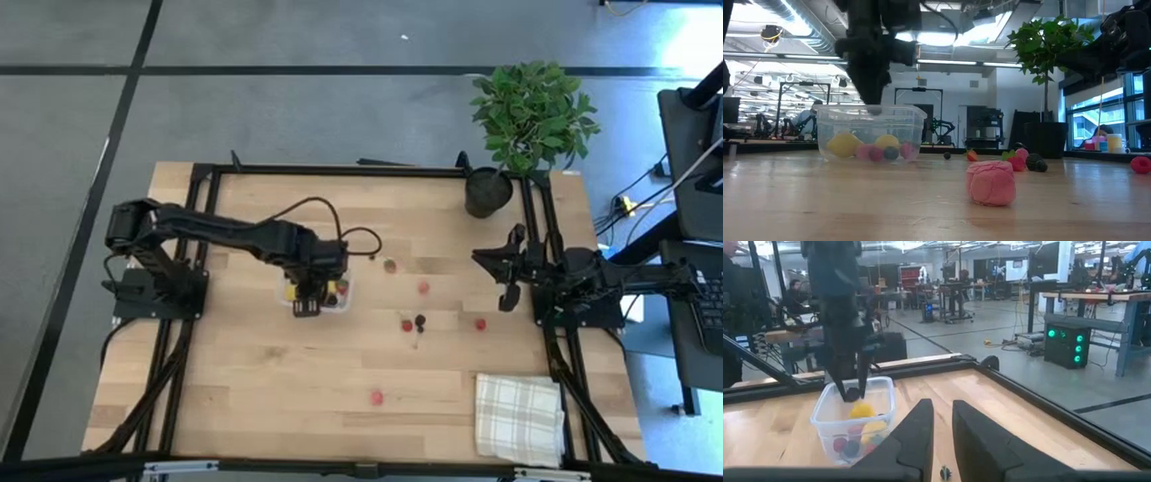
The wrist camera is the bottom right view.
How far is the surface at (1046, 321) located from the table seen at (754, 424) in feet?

11.6 feet

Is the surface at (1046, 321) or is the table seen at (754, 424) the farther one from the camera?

the surface at (1046, 321)

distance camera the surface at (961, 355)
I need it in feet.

2.9 feet

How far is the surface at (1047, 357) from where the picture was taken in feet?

11.6 feet

